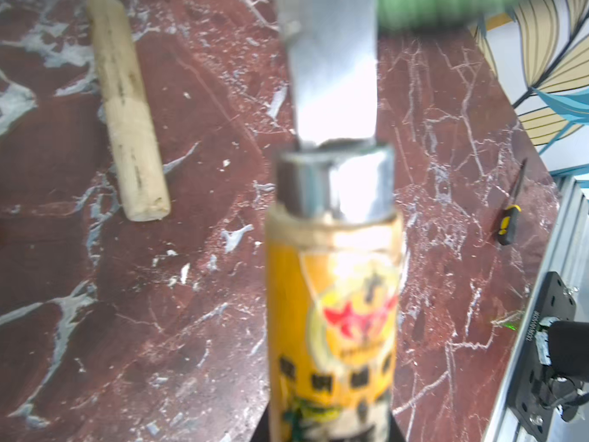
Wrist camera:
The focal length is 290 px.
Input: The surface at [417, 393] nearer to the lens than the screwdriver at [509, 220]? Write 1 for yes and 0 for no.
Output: 1
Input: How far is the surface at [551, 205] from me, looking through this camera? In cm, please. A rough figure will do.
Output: ~42 cm.
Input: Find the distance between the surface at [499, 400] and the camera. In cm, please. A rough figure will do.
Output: ~29 cm.
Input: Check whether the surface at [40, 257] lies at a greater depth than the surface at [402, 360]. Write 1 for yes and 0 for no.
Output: 0
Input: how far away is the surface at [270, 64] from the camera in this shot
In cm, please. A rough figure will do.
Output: ~25 cm.
